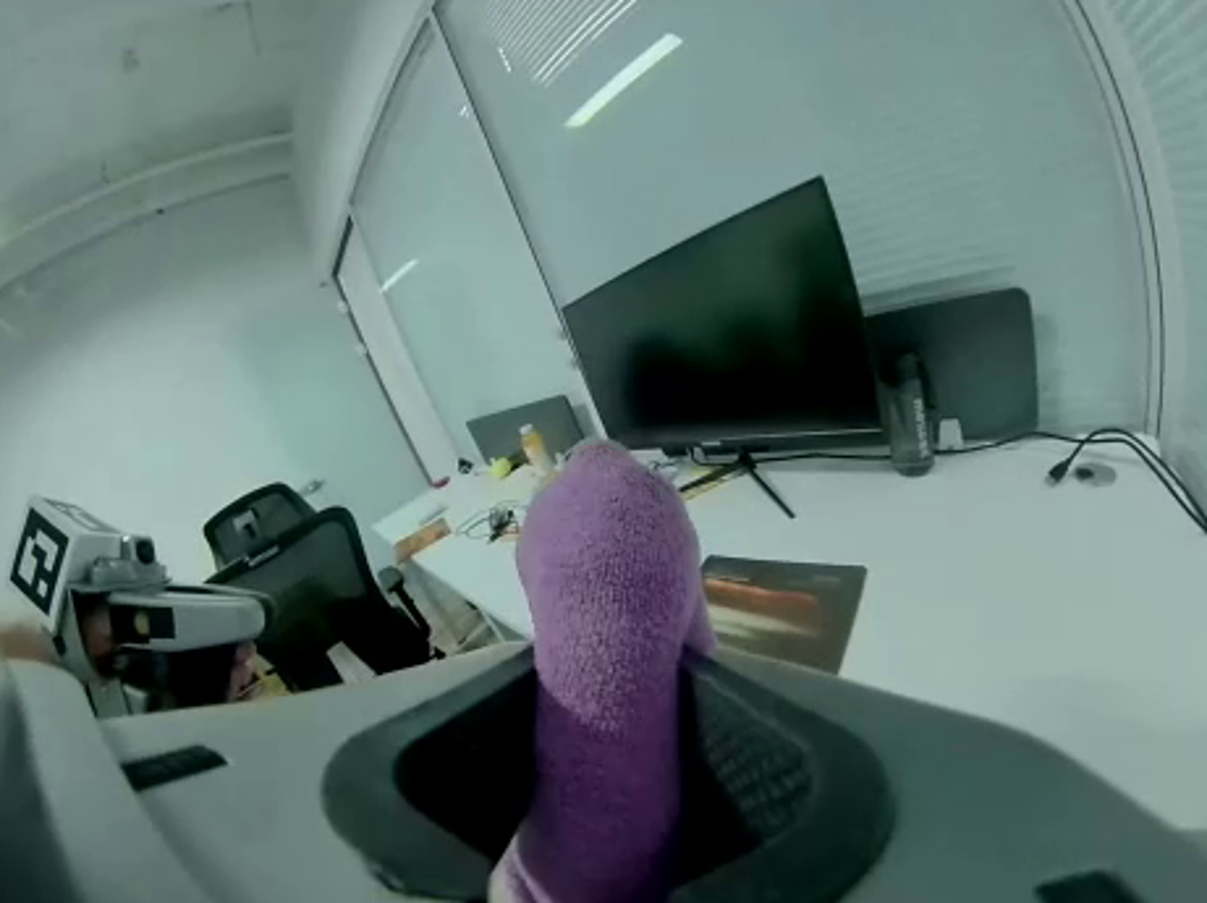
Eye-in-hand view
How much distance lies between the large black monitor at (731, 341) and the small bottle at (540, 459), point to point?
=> 80.6 centimeters
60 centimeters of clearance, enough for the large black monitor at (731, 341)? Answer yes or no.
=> yes
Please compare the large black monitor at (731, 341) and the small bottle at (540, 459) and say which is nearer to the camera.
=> the large black monitor
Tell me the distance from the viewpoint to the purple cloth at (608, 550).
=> 8.8 centimeters
